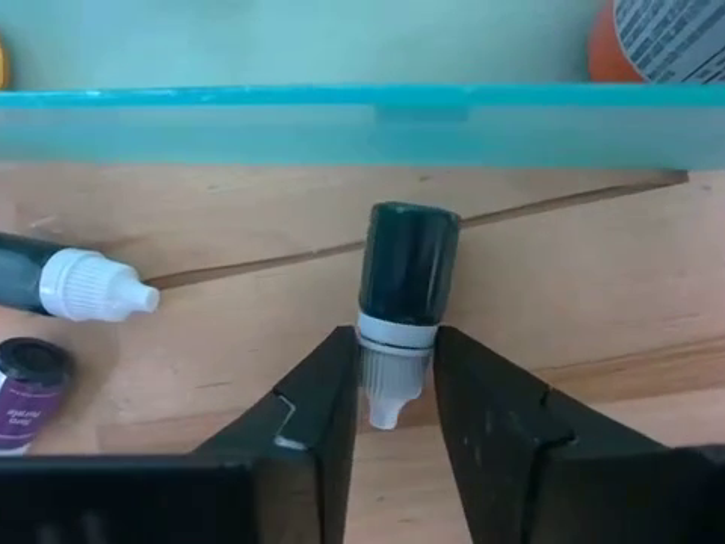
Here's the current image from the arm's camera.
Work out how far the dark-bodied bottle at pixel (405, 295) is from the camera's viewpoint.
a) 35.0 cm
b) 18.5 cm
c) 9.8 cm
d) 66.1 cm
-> c)
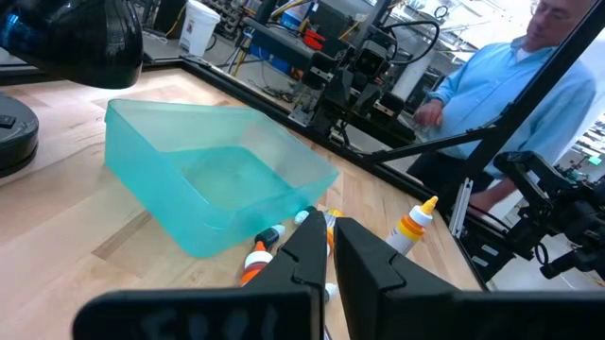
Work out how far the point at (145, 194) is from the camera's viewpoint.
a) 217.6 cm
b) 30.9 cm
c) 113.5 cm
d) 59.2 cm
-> b)
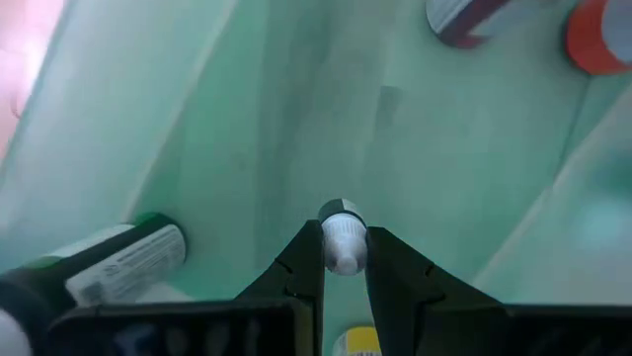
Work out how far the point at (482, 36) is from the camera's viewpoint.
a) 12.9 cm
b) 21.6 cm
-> a)
